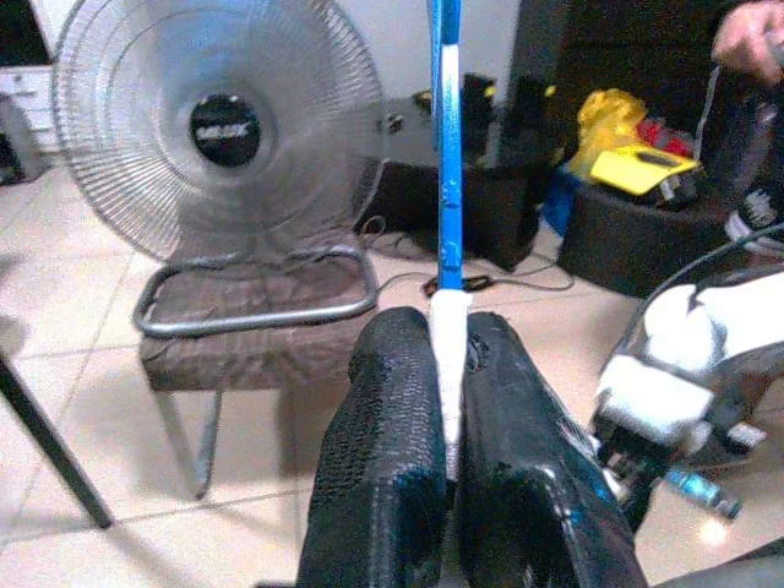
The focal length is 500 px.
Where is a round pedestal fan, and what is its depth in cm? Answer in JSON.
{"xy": [216, 121], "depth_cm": 70.1}
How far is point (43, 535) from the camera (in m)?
0.940
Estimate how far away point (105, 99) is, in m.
0.662
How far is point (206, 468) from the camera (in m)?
1.037
